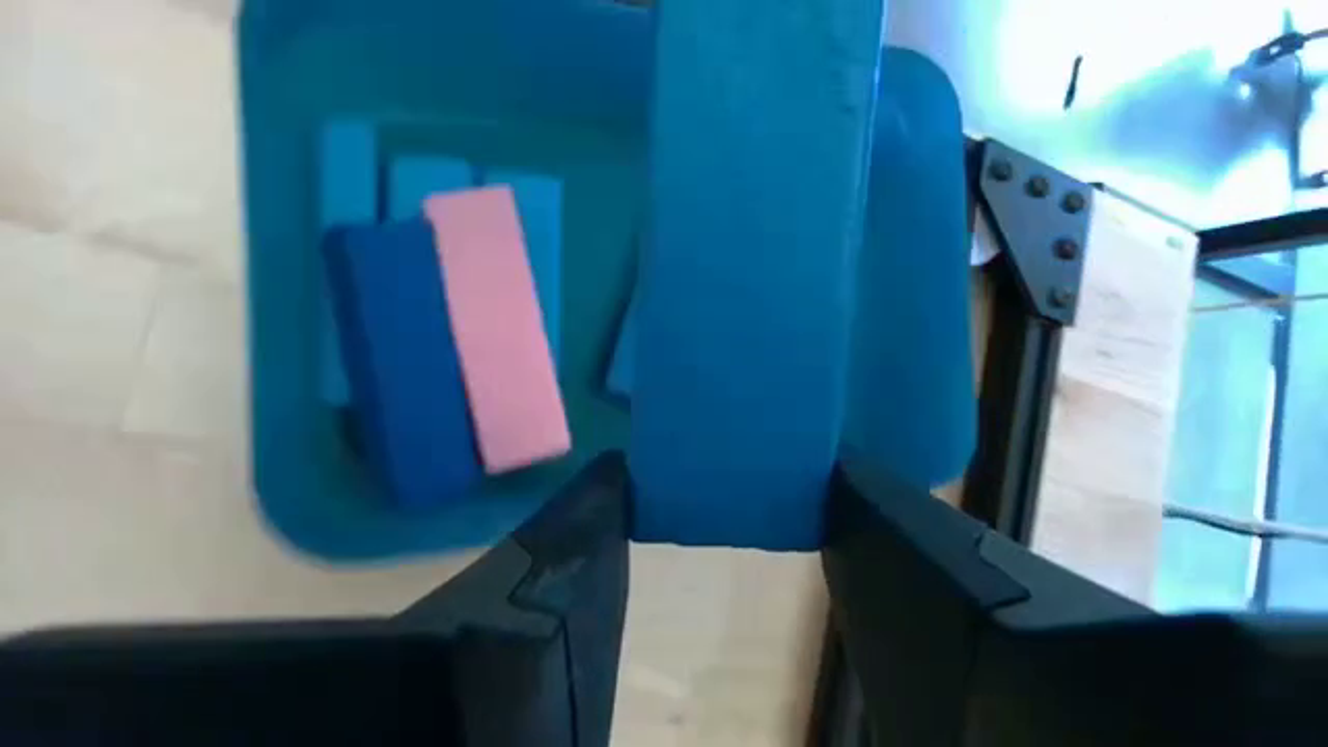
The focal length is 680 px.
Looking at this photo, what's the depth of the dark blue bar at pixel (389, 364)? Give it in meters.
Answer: From where the picture was taken, the dark blue bar at pixel (389, 364) is about 0.17 meters away.
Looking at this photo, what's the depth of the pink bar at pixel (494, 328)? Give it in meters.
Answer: From where the picture was taken, the pink bar at pixel (494, 328) is about 0.19 meters away.
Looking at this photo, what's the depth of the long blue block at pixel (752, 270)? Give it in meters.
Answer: From where the picture was taken, the long blue block at pixel (752, 270) is about 0.09 meters away.
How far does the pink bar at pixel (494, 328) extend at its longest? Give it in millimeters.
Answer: Taking its longest dimension, the pink bar at pixel (494, 328) measures about 77 millimeters.
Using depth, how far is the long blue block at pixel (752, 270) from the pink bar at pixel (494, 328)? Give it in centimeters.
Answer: The vector from the long blue block at pixel (752, 270) to the pink bar at pixel (494, 328) has a length of 11 centimeters.
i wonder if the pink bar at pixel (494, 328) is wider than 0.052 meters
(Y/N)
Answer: N
